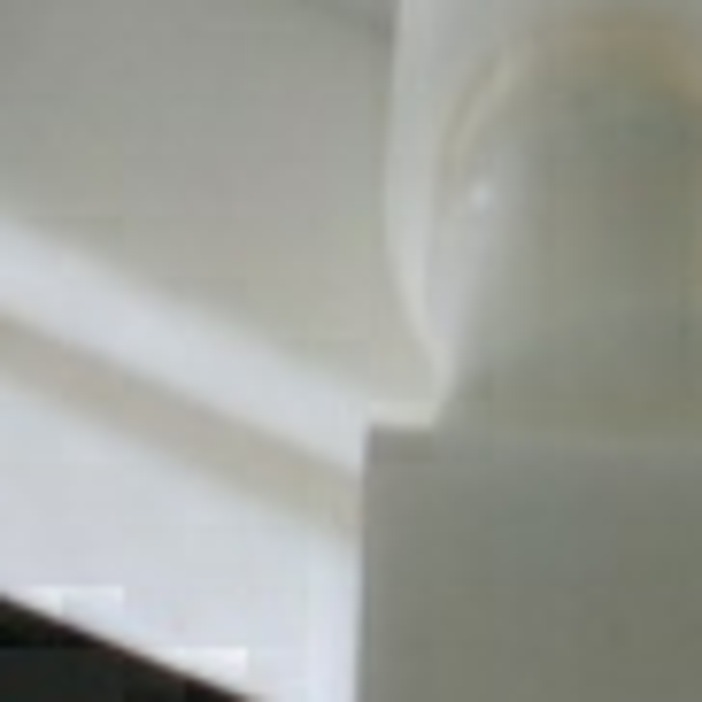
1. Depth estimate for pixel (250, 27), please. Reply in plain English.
From where the picture was taken, pixel (250, 27) is about 12.1 cm away.
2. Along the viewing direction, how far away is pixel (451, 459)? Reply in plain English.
Measured from the camera, pixel (451, 459) is 7.3 cm away.
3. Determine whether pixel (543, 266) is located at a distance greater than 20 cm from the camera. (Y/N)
N.
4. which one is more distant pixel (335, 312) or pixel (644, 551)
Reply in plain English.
Checking pixel (335, 312) against pixel (644, 551), the farther from the camera turns out to be pixel (335, 312).
